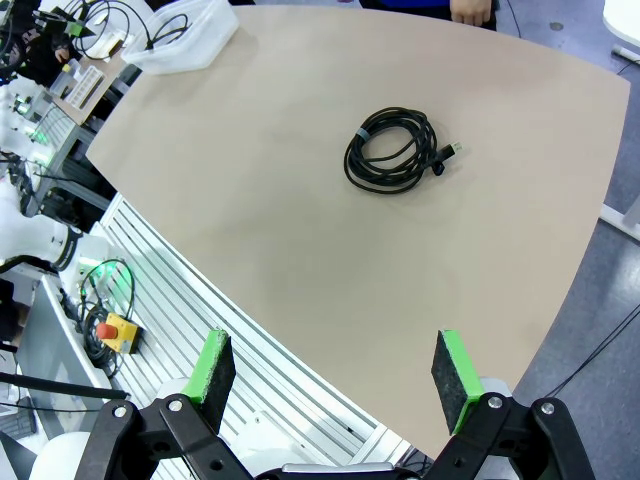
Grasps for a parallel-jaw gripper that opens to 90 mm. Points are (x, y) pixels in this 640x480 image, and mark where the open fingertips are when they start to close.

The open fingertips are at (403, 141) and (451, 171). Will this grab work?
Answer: Yes

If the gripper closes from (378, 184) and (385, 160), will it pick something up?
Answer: No

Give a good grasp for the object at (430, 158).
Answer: [[383, 192], [392, 152]]

